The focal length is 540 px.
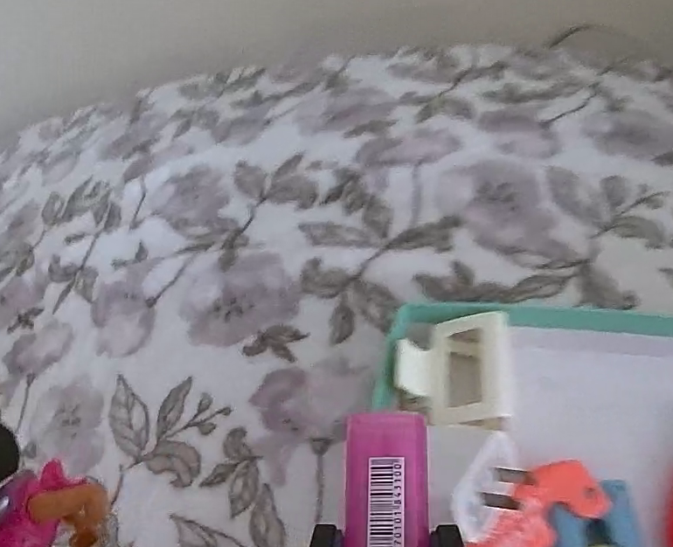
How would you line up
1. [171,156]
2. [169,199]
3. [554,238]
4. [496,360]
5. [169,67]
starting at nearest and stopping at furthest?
1. [496,360]
2. [554,238]
3. [169,199]
4. [171,156]
5. [169,67]

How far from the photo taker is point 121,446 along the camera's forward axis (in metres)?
0.270

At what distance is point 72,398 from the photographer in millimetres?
301

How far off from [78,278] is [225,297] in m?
0.133

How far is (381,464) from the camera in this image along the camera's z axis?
0.391 feet

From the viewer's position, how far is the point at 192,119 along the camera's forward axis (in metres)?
0.470

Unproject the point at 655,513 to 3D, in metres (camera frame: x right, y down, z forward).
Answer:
(0.136, 0.096, 0.182)

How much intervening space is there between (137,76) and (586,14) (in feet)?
1.531

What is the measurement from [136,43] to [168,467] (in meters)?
0.475

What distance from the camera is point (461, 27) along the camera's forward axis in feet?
1.525

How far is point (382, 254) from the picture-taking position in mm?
296

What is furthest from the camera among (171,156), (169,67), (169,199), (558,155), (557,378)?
(169,67)

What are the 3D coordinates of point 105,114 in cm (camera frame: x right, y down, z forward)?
(-25.2, -18.5, 53.9)

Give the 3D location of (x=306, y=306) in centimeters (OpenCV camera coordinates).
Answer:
(-1.7, 1.8, 29.7)

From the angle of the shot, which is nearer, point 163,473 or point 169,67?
point 163,473

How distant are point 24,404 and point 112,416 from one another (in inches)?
3.29

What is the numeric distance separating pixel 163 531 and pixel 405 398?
13.7 centimetres

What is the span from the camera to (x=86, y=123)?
1.785ft

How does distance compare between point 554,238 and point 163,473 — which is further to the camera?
point 554,238

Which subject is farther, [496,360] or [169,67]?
[169,67]

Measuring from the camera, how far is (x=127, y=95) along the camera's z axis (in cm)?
55.1

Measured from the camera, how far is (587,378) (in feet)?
0.753

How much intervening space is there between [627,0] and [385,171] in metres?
0.301
